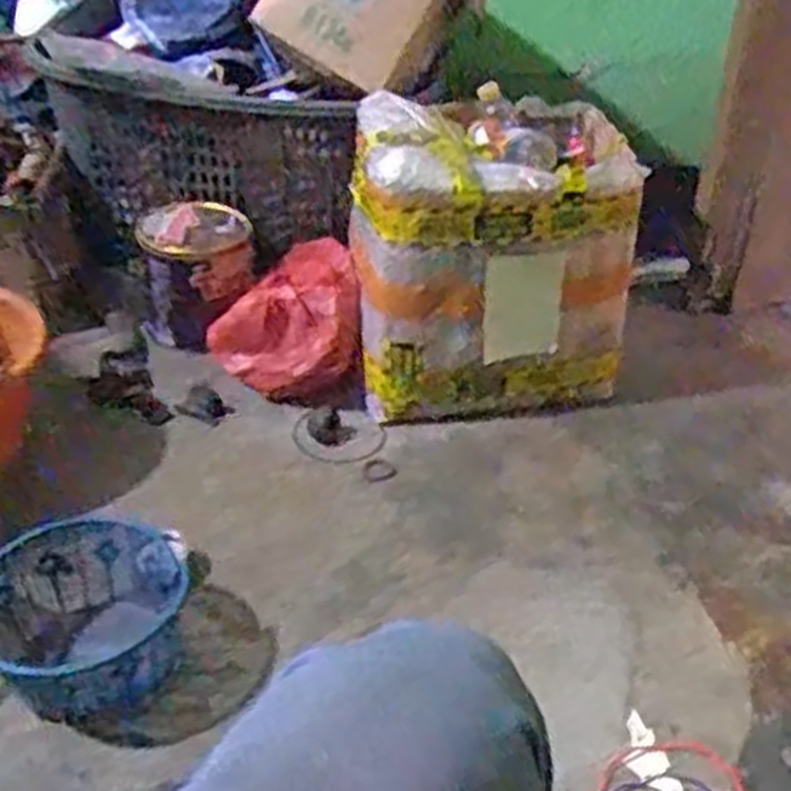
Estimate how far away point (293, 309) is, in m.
1.27
